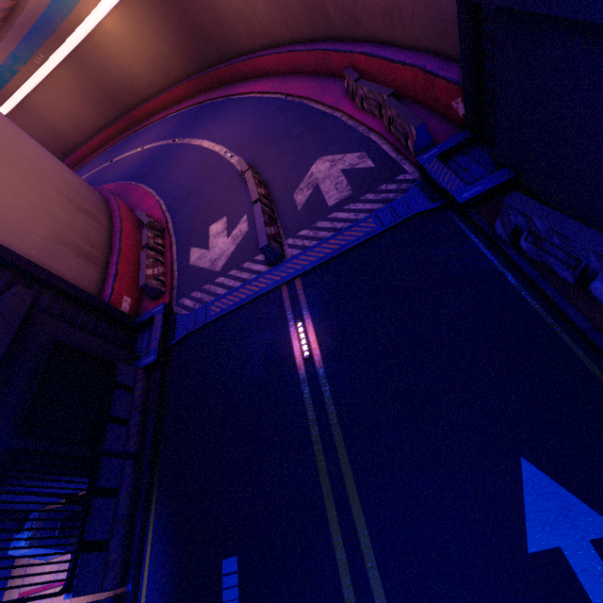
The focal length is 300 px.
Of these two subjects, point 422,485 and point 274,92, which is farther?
point 274,92

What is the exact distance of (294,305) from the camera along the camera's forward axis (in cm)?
859

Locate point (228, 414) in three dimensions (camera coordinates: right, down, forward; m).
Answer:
(-1.86, 2.87, 7.69)

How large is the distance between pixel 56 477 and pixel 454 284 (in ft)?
33.9

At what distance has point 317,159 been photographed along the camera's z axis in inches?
480

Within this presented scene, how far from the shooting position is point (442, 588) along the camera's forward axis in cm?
433

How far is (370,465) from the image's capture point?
18.3 ft

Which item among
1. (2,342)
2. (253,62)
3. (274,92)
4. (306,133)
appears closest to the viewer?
(2,342)

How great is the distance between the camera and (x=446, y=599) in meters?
4.26

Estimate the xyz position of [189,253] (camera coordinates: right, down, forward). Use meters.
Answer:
(-4.85, -2.07, 13.09)

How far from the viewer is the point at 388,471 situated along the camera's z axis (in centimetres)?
539

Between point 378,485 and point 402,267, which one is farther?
point 402,267

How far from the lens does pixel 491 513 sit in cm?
450

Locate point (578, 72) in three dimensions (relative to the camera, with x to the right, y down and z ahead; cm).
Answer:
(402, -334, 439)

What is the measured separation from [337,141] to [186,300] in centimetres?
869

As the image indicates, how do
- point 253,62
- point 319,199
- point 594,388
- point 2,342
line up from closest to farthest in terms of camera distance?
point 594,388, point 2,342, point 319,199, point 253,62

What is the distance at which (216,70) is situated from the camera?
24.4m

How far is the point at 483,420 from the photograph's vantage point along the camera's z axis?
5133mm

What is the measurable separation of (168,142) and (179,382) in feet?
75.9

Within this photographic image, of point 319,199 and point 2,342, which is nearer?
point 2,342

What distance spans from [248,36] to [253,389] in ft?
77.2

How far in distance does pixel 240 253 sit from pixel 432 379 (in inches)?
313

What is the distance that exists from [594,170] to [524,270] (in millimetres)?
1888
